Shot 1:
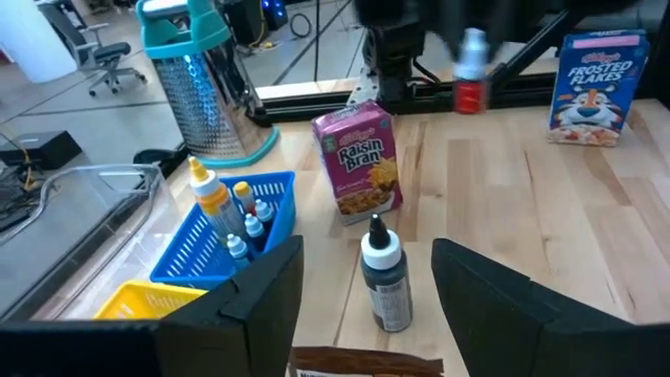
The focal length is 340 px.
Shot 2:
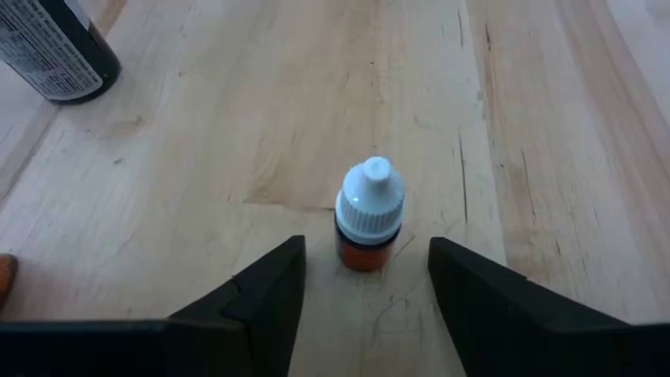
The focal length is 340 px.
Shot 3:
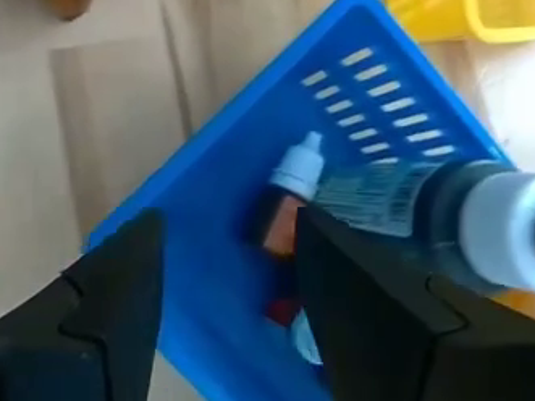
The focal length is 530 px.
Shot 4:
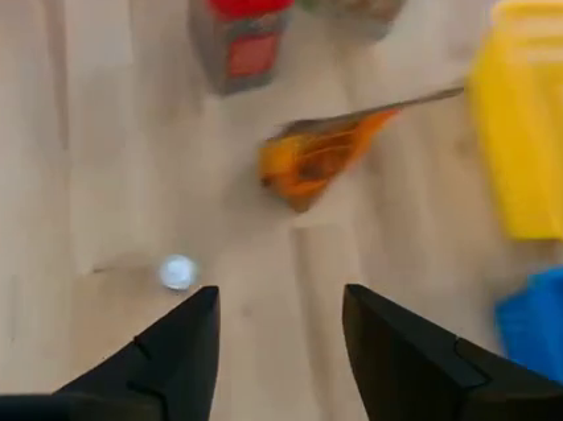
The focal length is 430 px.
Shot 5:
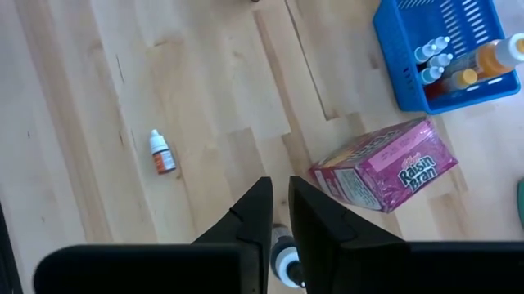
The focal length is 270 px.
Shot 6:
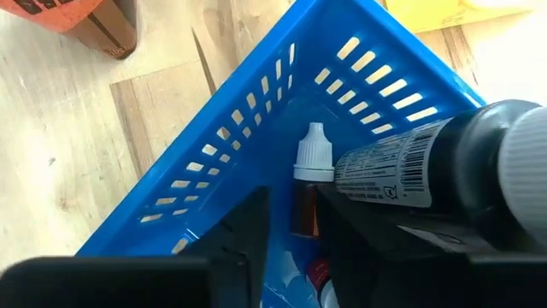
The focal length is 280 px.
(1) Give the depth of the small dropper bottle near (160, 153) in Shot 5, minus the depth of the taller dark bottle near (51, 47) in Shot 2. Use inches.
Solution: 6.1
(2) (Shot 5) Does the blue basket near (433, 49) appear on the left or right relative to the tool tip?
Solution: right
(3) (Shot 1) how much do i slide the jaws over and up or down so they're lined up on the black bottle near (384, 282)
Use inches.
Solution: right by 0.9 and down by 3.5
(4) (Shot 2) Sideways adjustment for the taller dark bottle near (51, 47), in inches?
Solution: left by 4.5
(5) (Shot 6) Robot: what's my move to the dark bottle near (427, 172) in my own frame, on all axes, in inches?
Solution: right by 1.0, up by 1.1 and back by 1.5
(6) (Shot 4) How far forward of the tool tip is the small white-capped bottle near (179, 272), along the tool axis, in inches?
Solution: 4.7
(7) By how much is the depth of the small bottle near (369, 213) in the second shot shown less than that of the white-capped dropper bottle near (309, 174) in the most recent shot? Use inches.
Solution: 1.5
